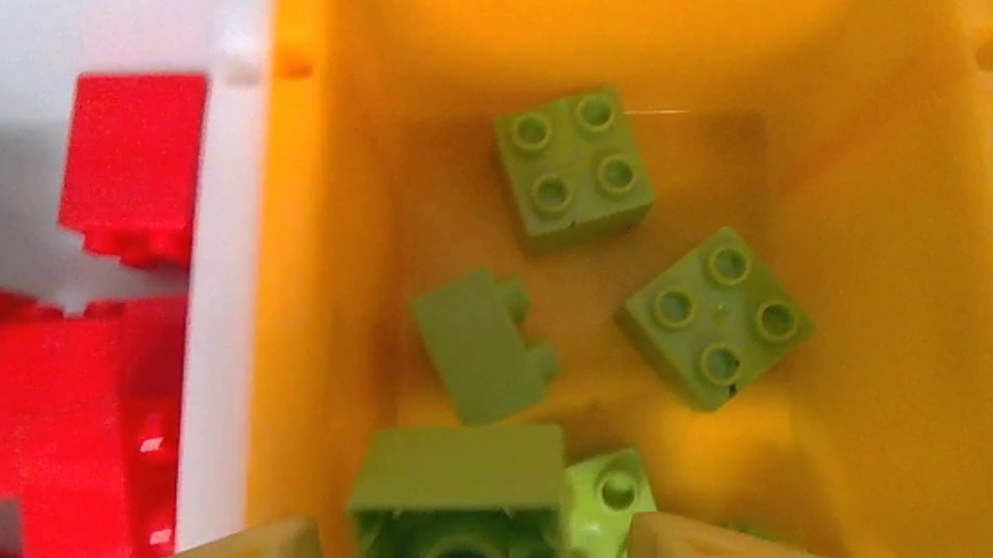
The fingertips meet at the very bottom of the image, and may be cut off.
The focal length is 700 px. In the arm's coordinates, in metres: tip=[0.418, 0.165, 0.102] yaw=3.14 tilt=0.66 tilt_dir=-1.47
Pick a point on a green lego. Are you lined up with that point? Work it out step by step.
Green lego: at (717, 320)
Spot straight below the gripper: (498, 497)
Gap right in the picture ≈ 0.051 m
Gap up in the picture ≈ 0.039 m
Picture right, in the arm's axes = (cos(yaw), sin(yaw)) = (cos(3.14), sin(3.14)) = (-1.000, 0.002)
Picture up, in the arm's axes = (-sin(yaw), cos(yaw)) = (-0.002, -1.000)
Move = gap right × picture right + gap up × picture up = 0.051 × (-1.000, 0.002) + 0.039 × (-0.002, -1.000) = (-0.051, -0.039) m
Goal = tip + move = (0.418, 0.165) + (-0.051, -0.039) = (0.367, 0.126) m
Distance to move = √((-0.051)² + (-0.039)²) = 0.064 m
Lined up (within 0.02 m)? 0.064 ≥ 0.02, so no
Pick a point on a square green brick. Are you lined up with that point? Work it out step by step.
Square green brick: at (610, 489)
Spot straight below the gripper: (498, 497)
Gap right in the picture ≈ 0.025 m
Gap up in the picture ≈ 0.003 m
Picture right, in the arm's axes = (cos(yaw), sin(yaw)) = (cos(3.14), sin(3.14)) = (-1.000, 0.002)
Picture up, in the arm's axes = (-sin(yaw), cos(yaw)) = (-0.002, -1.000)
Move = gap right × picture right + gap up × picture up = 0.025 × (-1.000, 0.002) + 0.003 × (-0.002, -1.000) = (-0.025, -0.003) m
Goal = tip + move = (0.418, 0.165) + (-0.025, -0.003) = (0.393, 0.162) m
Distance to move = √((-0.025)² + (-0.003)²) = 0.025 m
Lined up (within 0.02 m)? 0.025 ≥ 0.02, so no
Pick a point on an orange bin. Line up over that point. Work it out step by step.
Orange bin: at (801, 32)
Spot straight below the gripper: (498, 497)
Gap right in the picture ≈ 0.068 m
Gap up in the picture ≈ 0.096 m
Picture right, in the arm's axes = (cos(yaw), sin(yaw)) = (cos(3.14), sin(3.14)) = (-1.000, 0.002)
Picture up, in the arm's axes = (-sin(yaw), cos(yaw)) = (-0.002, -1.000)
Move = gap right × picture right + gap up × picture up = 0.068 × (-1.000, 0.002) + 0.096 × (-0.002, -1.000) = (-0.068, -0.096) m
Goal = tip + move = (0.418, 0.165) + (-0.068, -0.096) = (0.350, 0.069) m
Distance to move = √((-0.068)² + (-0.096)²) = 0.118 m
Lined up to begin with (within 0.02 m)? 0.118 ≥ 0.02, so no
